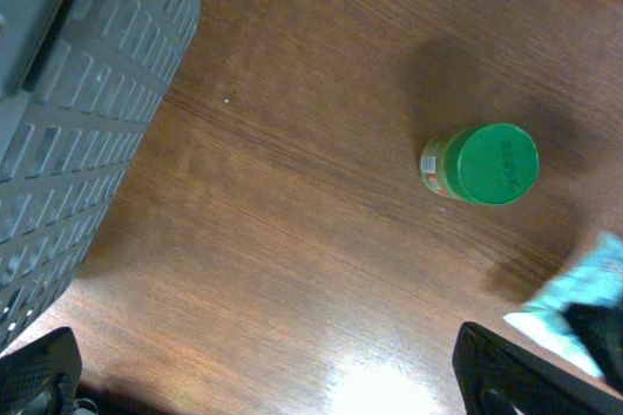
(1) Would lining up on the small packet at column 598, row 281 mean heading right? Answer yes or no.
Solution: Yes.
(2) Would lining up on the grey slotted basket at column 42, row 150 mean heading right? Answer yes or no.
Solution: No.
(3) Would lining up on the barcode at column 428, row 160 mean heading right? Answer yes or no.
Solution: Yes.
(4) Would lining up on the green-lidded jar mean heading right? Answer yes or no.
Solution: Yes.
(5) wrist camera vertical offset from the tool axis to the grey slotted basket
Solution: 1.8cm up.
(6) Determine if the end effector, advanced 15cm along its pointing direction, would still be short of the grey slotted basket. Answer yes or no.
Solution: No.
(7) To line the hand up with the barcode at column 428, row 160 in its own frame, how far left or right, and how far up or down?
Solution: 15.0cm right, 4.2cm down.
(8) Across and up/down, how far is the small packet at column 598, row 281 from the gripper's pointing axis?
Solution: 31.8cm right, 14.9cm down.
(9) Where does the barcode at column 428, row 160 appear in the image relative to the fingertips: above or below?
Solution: Above.
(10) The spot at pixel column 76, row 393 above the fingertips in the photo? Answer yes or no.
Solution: No.
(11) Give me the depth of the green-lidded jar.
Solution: Around 30.4cm.
